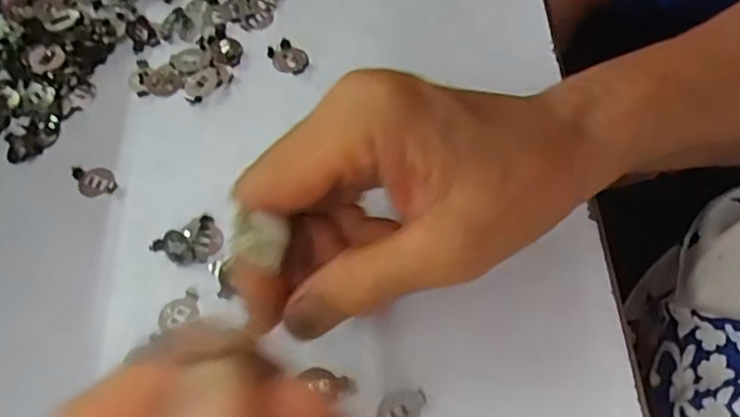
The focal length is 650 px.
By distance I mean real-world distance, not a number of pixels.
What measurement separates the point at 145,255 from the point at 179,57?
11.0cm

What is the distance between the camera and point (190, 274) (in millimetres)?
274

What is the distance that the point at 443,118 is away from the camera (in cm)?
19.6

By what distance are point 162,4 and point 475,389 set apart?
0.849 feet

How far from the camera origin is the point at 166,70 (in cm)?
33.0

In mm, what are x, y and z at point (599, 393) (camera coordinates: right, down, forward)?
(87, 70, 246)

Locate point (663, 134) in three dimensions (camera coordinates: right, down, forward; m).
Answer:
(0.106, -0.027, 0.233)

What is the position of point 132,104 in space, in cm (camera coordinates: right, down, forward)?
(-11.8, -5.2, 32.2)

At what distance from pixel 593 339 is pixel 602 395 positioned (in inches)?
0.87

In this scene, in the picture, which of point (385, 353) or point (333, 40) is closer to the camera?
point (385, 353)

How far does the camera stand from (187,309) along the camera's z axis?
0.268 meters

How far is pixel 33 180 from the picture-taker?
0.299 meters

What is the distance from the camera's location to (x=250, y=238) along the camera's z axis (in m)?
0.204

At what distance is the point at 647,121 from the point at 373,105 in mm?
102

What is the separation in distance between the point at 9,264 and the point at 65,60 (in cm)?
10.9

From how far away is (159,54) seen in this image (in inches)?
13.34

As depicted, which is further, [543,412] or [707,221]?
[707,221]

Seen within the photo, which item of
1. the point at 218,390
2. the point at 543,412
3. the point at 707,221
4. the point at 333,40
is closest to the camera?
the point at 218,390

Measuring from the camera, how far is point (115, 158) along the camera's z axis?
307 mm

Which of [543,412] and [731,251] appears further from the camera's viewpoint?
[731,251]

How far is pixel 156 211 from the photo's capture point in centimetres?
29.1

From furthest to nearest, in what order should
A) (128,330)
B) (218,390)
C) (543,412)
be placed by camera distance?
(128,330) > (543,412) > (218,390)

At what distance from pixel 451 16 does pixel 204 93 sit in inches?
5.39
